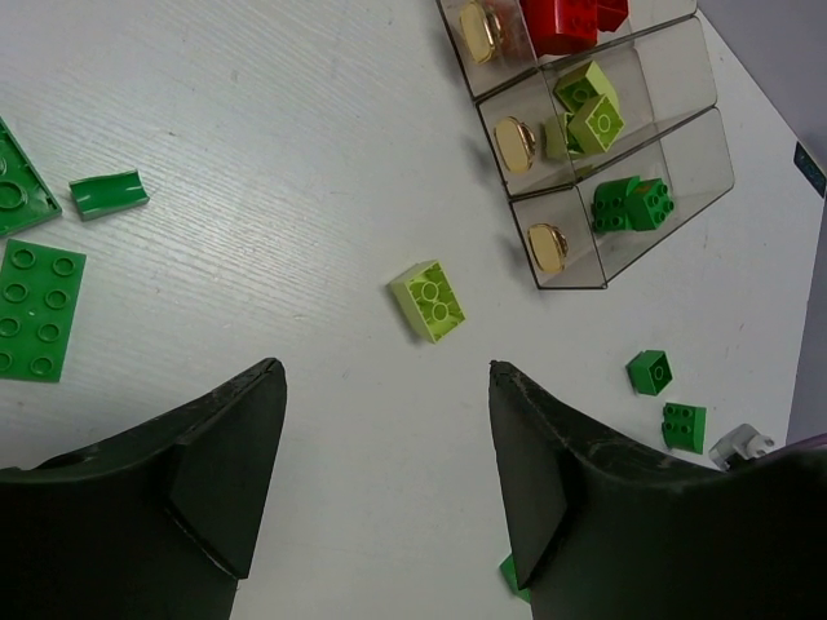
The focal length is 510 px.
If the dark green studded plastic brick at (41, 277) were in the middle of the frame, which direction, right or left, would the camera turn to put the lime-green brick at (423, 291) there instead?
right
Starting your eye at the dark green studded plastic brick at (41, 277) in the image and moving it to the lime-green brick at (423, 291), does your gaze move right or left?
right
